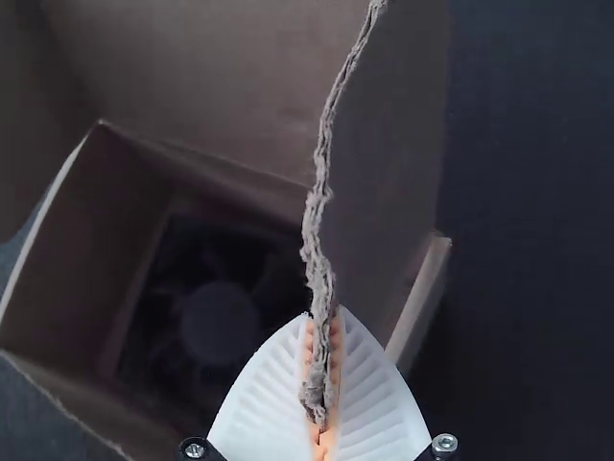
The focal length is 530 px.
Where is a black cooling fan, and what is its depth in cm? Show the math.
Pixel: (224, 285)
Endpoints: (188, 409), (249, 227)
Apparent size = sqrt((249 - 188)**2 + (409 - 227)**2) = 192 px
Physical size ~ 10.0 cm
Distance = focal length * physical size / apparent size = 530 * 10.0 / 192 = 27.6 cm
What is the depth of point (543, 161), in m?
0.258
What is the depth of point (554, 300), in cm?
24.1
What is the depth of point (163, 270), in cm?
27.9
